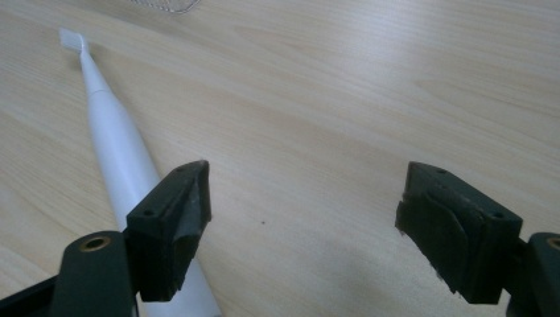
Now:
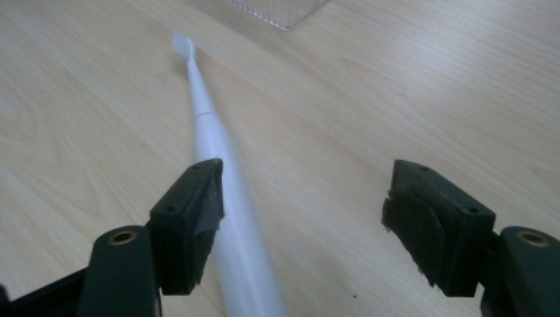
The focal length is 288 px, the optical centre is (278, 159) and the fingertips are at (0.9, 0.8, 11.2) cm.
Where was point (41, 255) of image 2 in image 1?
out of view
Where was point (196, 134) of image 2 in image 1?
[90, 114]
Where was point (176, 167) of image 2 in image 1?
[79, 151]
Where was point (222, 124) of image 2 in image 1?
[119, 101]
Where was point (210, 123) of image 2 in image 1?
[103, 100]
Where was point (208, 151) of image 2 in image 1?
[103, 125]
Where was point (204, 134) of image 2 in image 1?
[97, 111]
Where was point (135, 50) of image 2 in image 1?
[28, 57]
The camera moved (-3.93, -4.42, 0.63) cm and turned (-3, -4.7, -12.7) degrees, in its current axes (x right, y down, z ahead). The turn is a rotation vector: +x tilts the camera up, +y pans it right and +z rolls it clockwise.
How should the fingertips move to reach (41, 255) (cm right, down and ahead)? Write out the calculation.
In image 1: out of view, so can't triangulate
Estimated depth: about 15.2 cm
Right of the camera: about -12.7 cm
Down from the camera: about 5.1 cm
Offset = (right, down, depth) - fingertips = (-12.7, 5.1, 15.2) - (0.9, 0.8, 11.2) = (-13.6, 4.3, 4.0) cm
Between the fingers? no
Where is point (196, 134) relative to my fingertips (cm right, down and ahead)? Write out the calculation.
In image 1: (90, 114)
Lens distortion: small
Without the rotation = (90, 114) rotated by (3, 4.7, 12.7) degrees = (135, 64)
Disparity in y = 64 - 134 = -70 px
Pixels from centre = 64 - 159 = -95 px
Depth = (focal length * move down - pixels from centre * move ahead) / disparity = (288 * (-4.42) - (-95) * 0.63) / (-70) = (-1272.96 - (-59.85)) / (-70) = -1213.11 / (-70) = 17.3 cm
Right of the camera = (x - centre x) * depth / focal length = (196 - 278) * 17.3 / 288 = -4.9 cm
Down from the camera = (y - centre y) * depth / focal length = (134 - 159) * 17.3 / 288 = -1.5 cm
Offset = (right, down, depth) - fingertips = (-4.9, -1.5, 17.3) - (0.9, 0.8, 11.2) = (-5.8, -2.3, 6.1) cm
Between the fingers? no
